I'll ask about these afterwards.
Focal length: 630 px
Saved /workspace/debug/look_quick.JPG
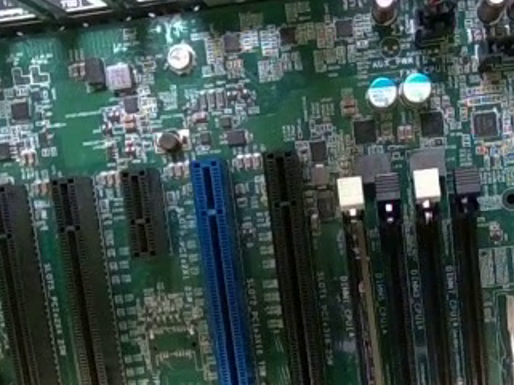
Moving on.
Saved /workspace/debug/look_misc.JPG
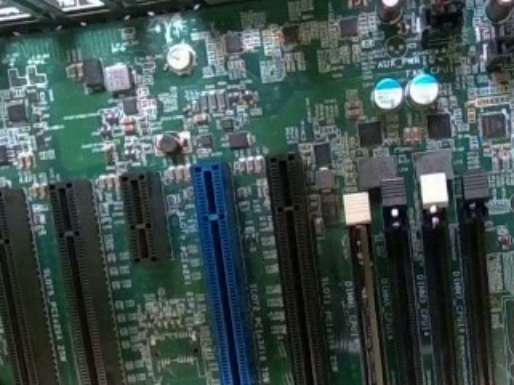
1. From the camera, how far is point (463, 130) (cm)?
approximately 16.8 cm
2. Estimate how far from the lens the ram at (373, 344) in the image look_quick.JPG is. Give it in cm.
approximately 17.1 cm
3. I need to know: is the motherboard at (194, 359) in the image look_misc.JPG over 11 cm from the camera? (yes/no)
yes
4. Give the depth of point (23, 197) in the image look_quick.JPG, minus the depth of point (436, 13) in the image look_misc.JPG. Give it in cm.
3.7 cm
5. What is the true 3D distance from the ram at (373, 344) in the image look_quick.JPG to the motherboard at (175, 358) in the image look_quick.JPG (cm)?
approximately 6.0 cm
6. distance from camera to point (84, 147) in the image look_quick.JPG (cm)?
approximately 19.3 cm
